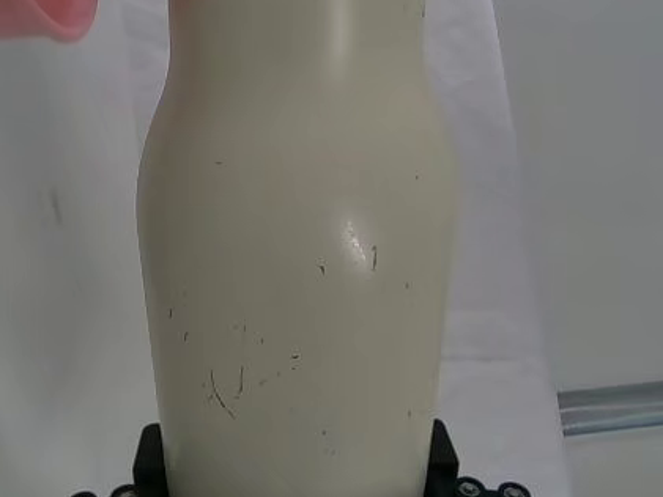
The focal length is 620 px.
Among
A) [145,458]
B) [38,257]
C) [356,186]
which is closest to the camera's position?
[356,186]

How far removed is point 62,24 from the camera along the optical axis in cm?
11.8

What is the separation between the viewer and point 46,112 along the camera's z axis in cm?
30.2

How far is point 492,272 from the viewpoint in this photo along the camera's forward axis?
1.724 ft

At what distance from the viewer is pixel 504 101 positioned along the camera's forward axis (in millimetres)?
538

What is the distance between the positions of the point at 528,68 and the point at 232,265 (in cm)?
73.1

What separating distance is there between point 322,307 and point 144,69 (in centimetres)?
46.7

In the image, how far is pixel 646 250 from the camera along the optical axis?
76.3 cm

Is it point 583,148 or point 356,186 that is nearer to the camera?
point 356,186

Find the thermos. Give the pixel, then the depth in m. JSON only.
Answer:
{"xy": [296, 280], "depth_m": 0.115}

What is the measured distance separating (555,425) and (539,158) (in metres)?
0.35

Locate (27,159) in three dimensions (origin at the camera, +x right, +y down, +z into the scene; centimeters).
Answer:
(-14.0, -4.1, 27.2)

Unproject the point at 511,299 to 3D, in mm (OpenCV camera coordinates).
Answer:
(146, 42, 526)

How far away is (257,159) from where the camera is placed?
0.352 ft

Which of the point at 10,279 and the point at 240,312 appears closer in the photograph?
the point at 240,312

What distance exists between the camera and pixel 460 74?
53.3cm

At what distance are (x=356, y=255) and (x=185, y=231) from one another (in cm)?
3.2

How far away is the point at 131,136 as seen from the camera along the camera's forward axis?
0.45 meters
